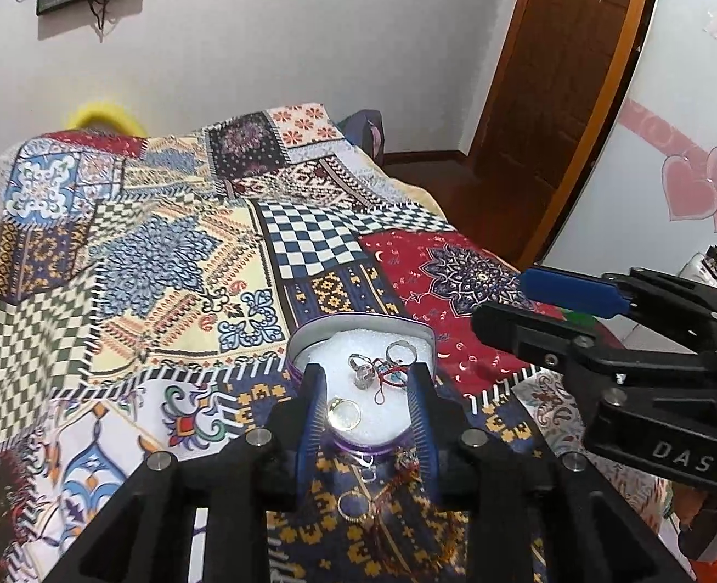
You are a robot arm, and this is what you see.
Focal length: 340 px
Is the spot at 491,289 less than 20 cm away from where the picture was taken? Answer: no
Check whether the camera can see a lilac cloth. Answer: no
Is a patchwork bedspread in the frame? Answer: yes
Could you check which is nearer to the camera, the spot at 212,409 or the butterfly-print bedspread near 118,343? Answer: I can't see the butterfly-print bedspread here.
